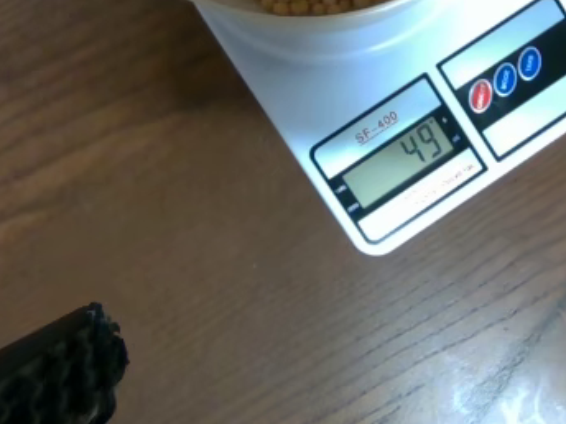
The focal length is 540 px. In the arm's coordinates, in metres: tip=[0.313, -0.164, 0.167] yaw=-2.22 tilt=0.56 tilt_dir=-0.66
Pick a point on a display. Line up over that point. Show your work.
Display: pixel (422, 147)
Going straight down, the gripper lands at: (356, 260)
Offset right in the image: about 0.030 m
Offset up in the image: about 0.056 m
Image right, in the arm's axes = (cos(yaw), sin(yaw)) = (cos(-2.22), sin(-2.22)) = (-0.605, -0.797)
Image up, in the arm's axes = (-sin(yaw), cos(yaw)) = (0.797, -0.605)
Move = offset right * image right + offset up * image up = 0.030 * (-0.605, -0.797) + 0.056 * (0.797, -0.605) = (0.026, -0.058) m
Target = tip + move = (0.313, -0.164) + (0.026, -0.058) = (0.339, -0.222) m
Distance to move = sqrt(0.026^2 + (-0.058)^2) = 0.064 m
Lined up to begin with (within 0.02 m)? 0.064 >= 0.02, so no
